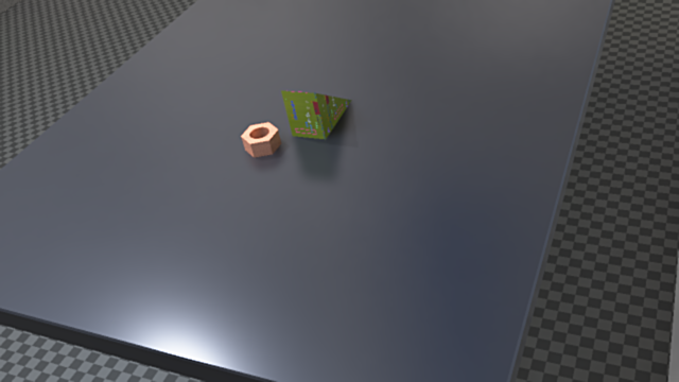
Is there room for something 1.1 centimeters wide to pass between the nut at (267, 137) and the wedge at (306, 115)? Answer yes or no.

yes

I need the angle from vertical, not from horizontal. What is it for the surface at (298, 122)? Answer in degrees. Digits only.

0

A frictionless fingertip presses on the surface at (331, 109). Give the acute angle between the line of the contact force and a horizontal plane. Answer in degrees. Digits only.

0

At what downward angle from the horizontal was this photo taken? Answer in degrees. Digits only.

38

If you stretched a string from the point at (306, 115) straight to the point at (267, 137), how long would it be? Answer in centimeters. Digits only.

5.2

